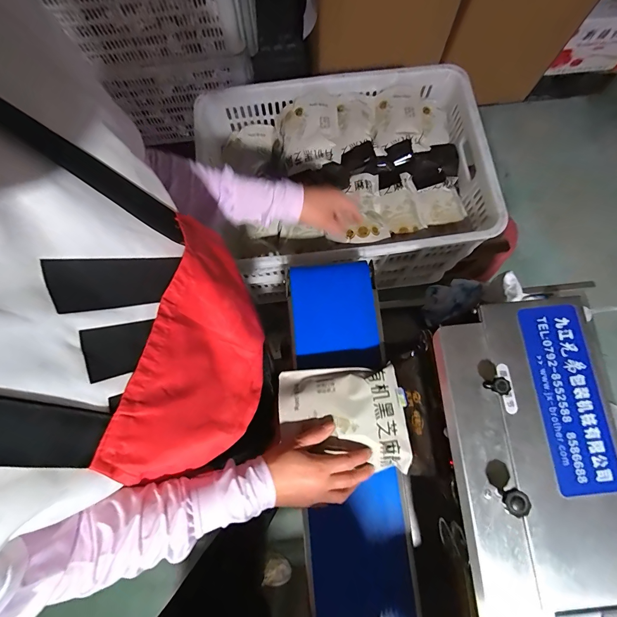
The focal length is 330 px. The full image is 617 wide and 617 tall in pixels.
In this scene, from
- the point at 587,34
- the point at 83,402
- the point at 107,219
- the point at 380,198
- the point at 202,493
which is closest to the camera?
the point at 83,402

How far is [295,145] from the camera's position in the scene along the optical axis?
75.4cm

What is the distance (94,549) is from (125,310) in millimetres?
244

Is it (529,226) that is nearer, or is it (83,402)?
(83,402)

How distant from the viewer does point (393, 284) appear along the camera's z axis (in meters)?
0.958

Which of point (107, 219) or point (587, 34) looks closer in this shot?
point (107, 219)

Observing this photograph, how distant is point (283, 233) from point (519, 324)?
0.506 m

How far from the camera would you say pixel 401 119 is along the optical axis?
2.460 feet

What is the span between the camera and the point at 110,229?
21.2 cm

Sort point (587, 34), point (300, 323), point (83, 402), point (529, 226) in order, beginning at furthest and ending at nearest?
1. point (529, 226)
2. point (587, 34)
3. point (300, 323)
4. point (83, 402)

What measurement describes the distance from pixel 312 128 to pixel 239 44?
23.72 inches

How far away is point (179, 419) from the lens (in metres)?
0.250

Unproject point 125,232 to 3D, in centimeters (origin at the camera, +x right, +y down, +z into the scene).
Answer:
(-12.3, -5.1, 22.0)

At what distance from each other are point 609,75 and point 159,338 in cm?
211.5

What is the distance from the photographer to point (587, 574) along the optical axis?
0.356m

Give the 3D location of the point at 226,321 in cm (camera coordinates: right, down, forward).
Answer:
(-7.6, 1.2, 30.7)

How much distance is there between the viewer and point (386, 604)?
0.455 metres

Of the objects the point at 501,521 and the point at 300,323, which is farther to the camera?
the point at 300,323

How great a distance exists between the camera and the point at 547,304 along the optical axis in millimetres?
415

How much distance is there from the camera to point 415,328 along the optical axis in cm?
66.5

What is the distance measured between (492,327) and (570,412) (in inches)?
5.15

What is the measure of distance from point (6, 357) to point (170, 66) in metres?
1.326

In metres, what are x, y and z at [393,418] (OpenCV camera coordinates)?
(0.117, 0.151, 0.452)
